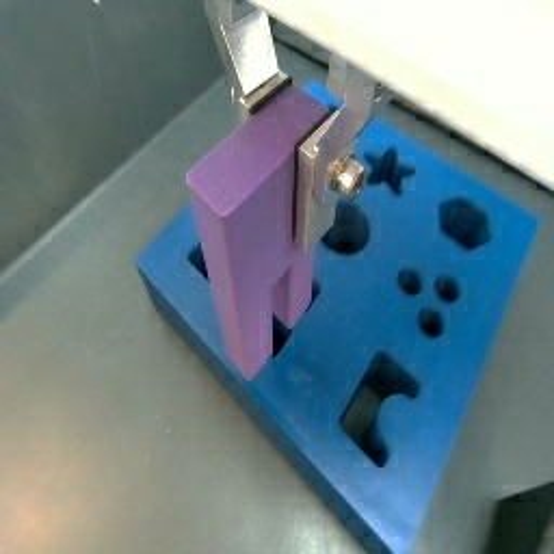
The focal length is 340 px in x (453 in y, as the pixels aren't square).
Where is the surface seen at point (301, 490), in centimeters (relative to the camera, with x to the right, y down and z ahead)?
(2.1, 11.0, 23.0)

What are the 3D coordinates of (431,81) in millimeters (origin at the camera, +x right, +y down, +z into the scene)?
(31, -29, 65)

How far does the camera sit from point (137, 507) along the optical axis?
0.749ft

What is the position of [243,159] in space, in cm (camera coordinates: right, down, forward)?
(-0.9, -3.0, 11.6)

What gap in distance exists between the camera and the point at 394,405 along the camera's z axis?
20.5 cm

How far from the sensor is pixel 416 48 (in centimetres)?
6.5

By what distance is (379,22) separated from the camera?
0.222ft

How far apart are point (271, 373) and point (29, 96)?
278mm

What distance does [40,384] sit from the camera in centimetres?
26.7

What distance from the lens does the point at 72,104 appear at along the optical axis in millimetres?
318

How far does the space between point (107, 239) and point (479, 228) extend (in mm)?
335

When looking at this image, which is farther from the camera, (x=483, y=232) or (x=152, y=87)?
(x=152, y=87)

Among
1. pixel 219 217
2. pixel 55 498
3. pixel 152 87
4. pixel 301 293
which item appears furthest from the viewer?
pixel 152 87

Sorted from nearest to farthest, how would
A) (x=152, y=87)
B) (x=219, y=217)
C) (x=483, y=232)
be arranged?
(x=219, y=217) → (x=483, y=232) → (x=152, y=87)

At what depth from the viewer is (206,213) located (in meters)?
0.11

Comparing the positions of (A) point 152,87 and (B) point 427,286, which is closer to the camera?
(B) point 427,286

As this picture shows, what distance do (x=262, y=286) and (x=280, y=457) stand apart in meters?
0.13

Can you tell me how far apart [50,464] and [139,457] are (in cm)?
6.4

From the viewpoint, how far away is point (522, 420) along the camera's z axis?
0.25 meters

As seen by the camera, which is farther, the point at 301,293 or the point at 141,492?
the point at 141,492

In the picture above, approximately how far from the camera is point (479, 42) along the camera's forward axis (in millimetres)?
60

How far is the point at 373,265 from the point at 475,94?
0.19 m

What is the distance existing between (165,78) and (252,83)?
29.9cm
